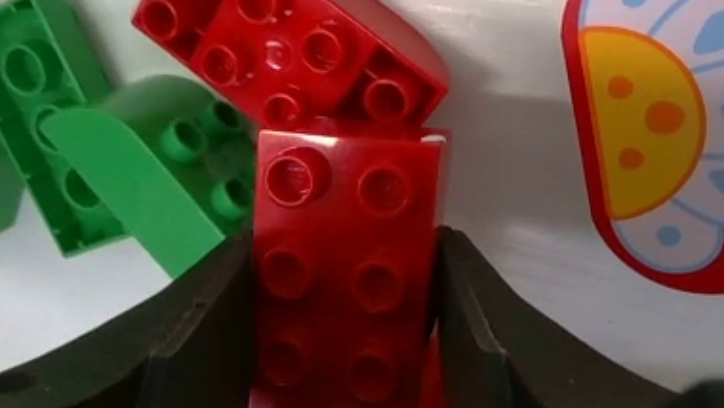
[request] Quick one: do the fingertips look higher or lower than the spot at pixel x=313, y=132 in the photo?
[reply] In the photo, the fingertips appear lower than the spot at pixel x=313, y=132.
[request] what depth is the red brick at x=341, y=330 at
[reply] 5.0 inches, roughly.
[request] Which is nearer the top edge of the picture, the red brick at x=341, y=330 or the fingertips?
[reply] The fingertips are nearer the top of the picture than the red brick at x=341, y=330.
